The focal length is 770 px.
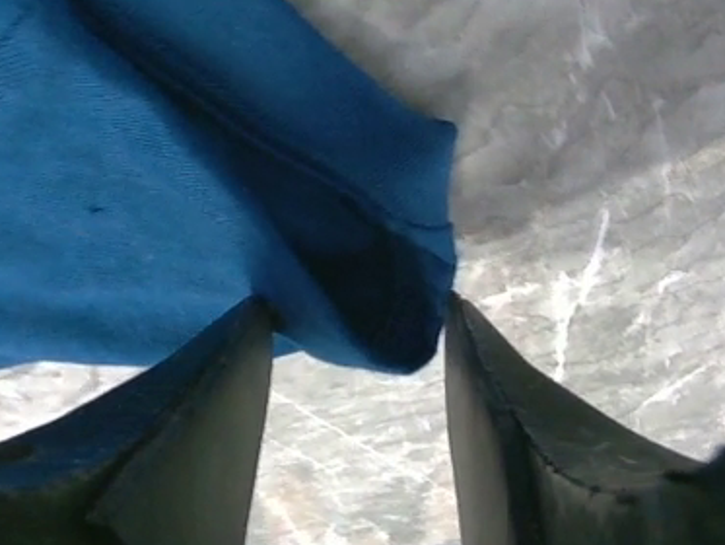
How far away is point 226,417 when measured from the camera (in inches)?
4.29

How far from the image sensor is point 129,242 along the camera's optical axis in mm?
145

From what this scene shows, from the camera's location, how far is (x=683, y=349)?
187 millimetres

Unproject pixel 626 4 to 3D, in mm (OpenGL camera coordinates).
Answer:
(38, 39, -107)

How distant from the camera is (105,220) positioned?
0.14 meters

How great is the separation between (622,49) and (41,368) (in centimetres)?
17.1

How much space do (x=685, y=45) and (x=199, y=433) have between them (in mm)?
89

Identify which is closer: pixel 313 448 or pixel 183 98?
pixel 183 98

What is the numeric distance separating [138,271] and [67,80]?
0.05 meters

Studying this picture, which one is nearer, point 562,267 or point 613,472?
point 613,472

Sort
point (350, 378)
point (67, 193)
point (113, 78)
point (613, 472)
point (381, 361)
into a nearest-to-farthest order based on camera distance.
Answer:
point (613, 472) → point (113, 78) → point (67, 193) → point (381, 361) → point (350, 378)

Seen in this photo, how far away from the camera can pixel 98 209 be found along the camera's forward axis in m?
0.14

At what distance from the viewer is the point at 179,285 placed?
155mm

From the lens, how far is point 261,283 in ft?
0.49

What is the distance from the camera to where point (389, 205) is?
0.13m

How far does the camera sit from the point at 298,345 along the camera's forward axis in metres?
0.16

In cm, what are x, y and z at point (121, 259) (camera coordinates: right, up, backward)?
(-4.7, 0.3, -15.0)

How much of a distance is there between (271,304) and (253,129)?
0.133ft

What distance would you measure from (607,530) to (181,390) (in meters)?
0.06

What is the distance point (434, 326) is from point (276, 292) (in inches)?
1.25

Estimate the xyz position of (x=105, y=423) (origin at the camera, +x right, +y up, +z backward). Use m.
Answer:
(-0.029, -0.017, -0.088)

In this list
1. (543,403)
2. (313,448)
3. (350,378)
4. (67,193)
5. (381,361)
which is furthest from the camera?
(313,448)

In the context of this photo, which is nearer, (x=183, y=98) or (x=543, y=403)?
(x=543, y=403)
